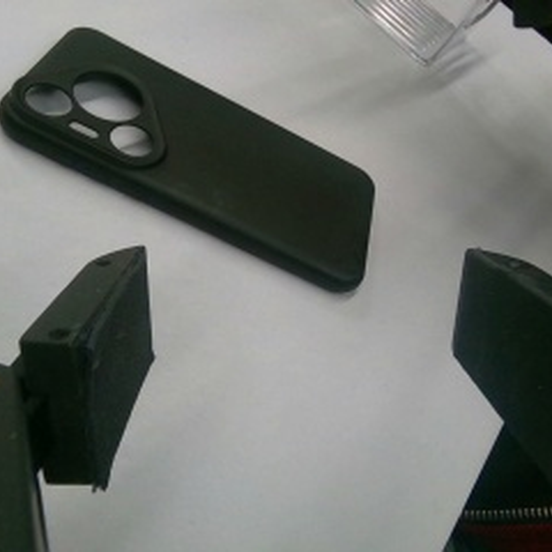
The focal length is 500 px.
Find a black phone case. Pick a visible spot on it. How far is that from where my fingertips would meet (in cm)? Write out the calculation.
Where the fingertips would meet: pixel (297, 285), depth ≈ 11.2 cm
Black phone case: pixel (231, 173), depth ≈ 21.9 cm
Ahead = object depth - fingertip depth = 21.9 - 11.2 = 10.7 cm
Right of the fingertips ≈ -2.0 cm
Down from the fingertips ≈ -4.7 cm
Total distance = sqrt(ahead^2 + right^2 + down^2) = sqrt(10.7^2 + (-2.0)^2 + (-4.7)^2) = 11.9 cm
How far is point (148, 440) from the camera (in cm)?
15.9
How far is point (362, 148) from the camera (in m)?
0.29
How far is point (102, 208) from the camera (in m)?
0.20
